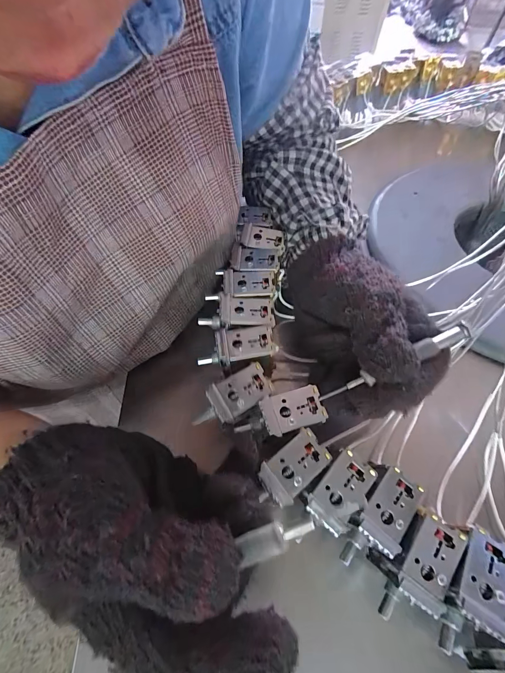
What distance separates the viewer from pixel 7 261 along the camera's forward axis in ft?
0.459

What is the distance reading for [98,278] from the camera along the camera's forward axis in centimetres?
19.1

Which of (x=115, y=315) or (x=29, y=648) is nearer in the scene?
(x=115, y=315)

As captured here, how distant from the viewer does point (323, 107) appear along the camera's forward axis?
276 mm

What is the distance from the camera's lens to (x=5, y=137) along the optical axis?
0.134 m

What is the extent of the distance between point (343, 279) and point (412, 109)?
1.152ft

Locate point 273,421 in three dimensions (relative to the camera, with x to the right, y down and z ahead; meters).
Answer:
(0.012, 0.049, 0.178)

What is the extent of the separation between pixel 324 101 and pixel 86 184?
0.227m

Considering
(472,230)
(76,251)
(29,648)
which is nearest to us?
(76,251)

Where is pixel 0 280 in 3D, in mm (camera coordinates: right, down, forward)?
(-114, -25, 141)

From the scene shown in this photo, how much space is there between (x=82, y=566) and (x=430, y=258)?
0.358m

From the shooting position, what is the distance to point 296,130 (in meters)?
0.273

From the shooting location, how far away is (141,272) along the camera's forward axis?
0.658ft

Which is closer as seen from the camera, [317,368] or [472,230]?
[317,368]

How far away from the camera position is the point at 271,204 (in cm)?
27.2

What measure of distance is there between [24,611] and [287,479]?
1269mm

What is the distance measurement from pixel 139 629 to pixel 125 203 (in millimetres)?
204

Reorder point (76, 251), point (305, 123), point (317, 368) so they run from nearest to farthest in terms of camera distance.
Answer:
point (76, 251)
point (317, 368)
point (305, 123)

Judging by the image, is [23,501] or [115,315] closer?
[23,501]

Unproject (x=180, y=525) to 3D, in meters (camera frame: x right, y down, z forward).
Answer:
(-0.030, 0.078, 0.128)

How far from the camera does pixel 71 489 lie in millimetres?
126

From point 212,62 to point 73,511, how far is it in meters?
0.224

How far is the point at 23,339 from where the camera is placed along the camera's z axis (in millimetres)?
164
